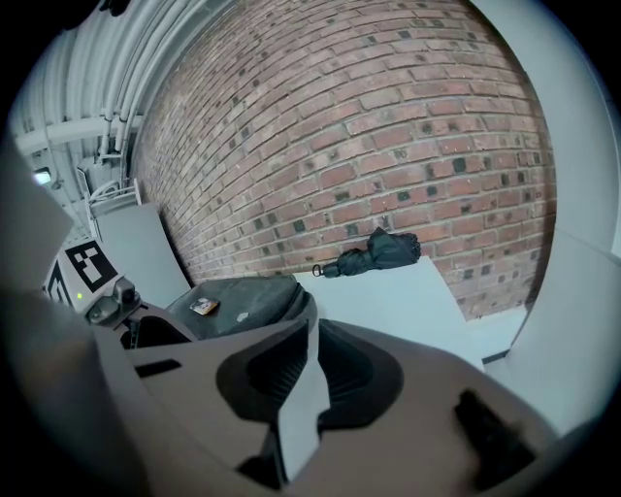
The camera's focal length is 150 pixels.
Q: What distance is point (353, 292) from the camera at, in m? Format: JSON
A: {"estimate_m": 0.360}
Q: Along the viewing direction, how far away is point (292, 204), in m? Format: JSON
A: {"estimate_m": 0.494}
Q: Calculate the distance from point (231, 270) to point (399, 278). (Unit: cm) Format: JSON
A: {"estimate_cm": 81.9}
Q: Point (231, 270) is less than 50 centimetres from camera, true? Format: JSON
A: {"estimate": false}
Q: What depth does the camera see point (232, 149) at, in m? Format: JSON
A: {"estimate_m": 0.486}
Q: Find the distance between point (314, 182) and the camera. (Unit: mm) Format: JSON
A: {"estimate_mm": 438}
